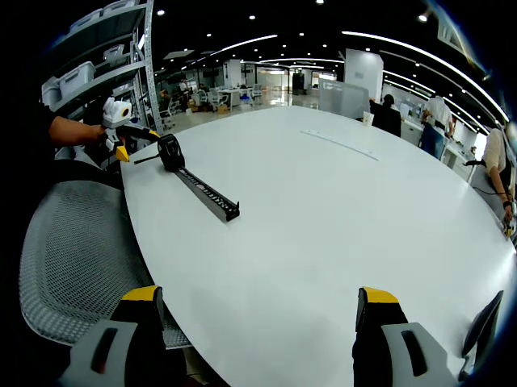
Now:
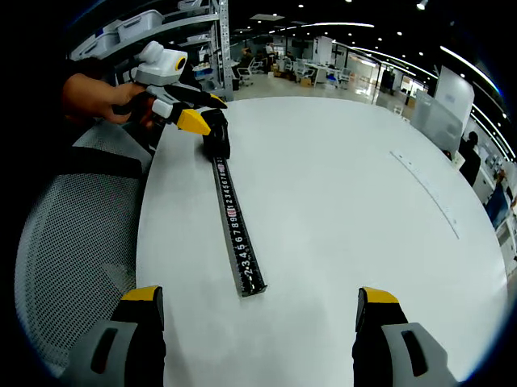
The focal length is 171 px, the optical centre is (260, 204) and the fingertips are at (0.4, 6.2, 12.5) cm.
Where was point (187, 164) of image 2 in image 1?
[153, 179]
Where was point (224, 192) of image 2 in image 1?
[194, 186]
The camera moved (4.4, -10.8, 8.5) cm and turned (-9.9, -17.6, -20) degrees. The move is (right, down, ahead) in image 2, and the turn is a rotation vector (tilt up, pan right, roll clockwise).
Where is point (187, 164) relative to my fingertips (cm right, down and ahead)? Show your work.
Match in image 1: (153, 179)
Lens distortion: too large to triangulate
Depth by eye ≈ 28.7 cm
Right of the camera ≈ -13.2 cm
Down from the camera ≈ -7.4 cm
Offset = (right, down, depth) - fingertips = (-13.2, -7.4, 28.7) - (0.4, 6.2, 12.5) = (-13.6, -13.6, 16.2) cm
Between the fingers? no
